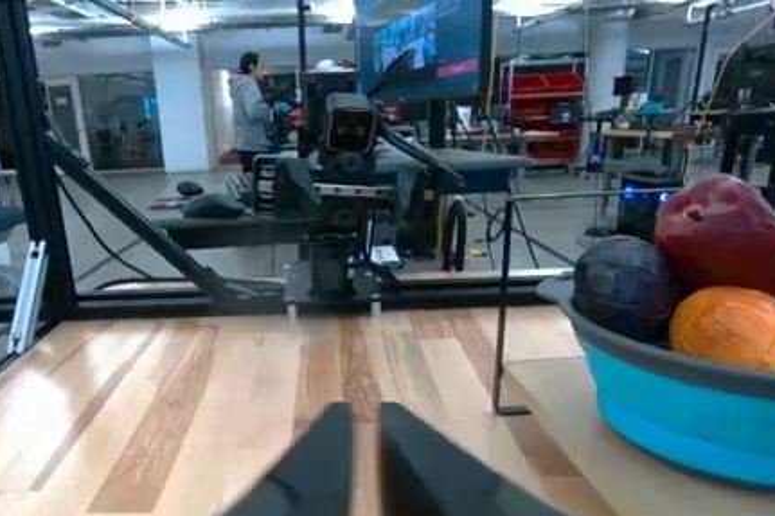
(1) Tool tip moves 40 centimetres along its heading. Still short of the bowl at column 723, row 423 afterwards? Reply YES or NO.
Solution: NO.
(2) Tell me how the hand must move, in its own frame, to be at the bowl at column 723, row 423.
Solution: In the end effector's frame, the offset from the fingertips to the bowl at column 723, row 423 is 19.5 centimetres right, 9.1 centimetres down and 15.8 centimetres forward.
